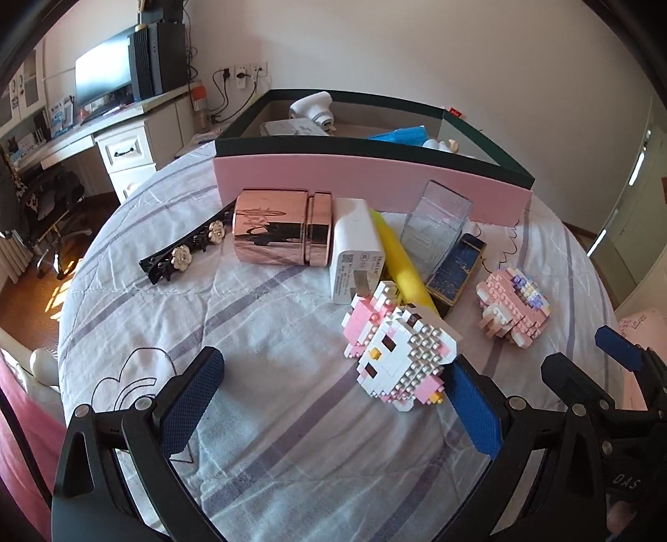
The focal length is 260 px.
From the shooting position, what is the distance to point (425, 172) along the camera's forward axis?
0.174 meters

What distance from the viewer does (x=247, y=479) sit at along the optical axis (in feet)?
0.247

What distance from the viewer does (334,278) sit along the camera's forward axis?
0.418 ft

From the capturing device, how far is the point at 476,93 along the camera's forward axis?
101.0 cm

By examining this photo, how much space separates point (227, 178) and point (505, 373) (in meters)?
0.228

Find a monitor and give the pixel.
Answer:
[104, 79]

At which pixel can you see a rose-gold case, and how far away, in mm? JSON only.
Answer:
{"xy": [279, 229], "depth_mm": 129}

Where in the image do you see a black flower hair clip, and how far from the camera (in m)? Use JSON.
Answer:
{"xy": [187, 246], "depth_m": 0.151}

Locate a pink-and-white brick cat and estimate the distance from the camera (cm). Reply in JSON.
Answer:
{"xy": [399, 350], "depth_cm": 8.9}

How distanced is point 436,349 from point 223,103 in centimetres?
147.4

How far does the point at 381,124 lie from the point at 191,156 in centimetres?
28.0

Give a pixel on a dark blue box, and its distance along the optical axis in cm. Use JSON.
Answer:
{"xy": [454, 271], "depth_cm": 14.6}

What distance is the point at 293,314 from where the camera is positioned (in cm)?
13.2

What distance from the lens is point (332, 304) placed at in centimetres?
13.8

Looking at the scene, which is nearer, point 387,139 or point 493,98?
point 387,139

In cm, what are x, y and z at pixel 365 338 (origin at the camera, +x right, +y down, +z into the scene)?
(1.6, 2.7, 10.6)

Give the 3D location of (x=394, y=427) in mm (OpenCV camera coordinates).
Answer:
(29, 67, 96)

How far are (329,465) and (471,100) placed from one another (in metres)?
1.664

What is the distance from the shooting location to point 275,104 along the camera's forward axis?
1.032ft

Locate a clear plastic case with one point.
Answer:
(438, 225)

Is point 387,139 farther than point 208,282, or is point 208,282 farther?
point 387,139

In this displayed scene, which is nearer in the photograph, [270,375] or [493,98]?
[270,375]

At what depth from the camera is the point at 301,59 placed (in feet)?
3.059
